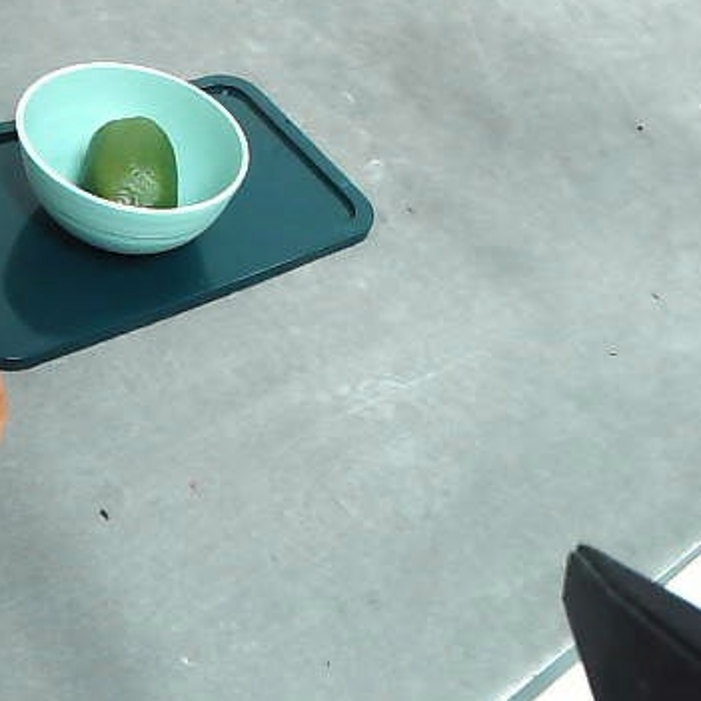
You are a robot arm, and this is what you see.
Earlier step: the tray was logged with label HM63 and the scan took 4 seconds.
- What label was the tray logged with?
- The tray was logged with label HM63.
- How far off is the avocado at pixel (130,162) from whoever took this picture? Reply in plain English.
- The avocado at pixel (130,162) appears at a camera distance of 470 millimetres.
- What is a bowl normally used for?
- Holding or serving food.
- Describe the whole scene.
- A mint-green bowl with a green fruit-like object inside sits on a dark teal tray, on a grey surface. A small part of an orange object shows at the left edge, and part of the gripper is at the lower right.
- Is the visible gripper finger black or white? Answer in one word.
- Black
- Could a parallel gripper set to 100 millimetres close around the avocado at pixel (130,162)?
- yes
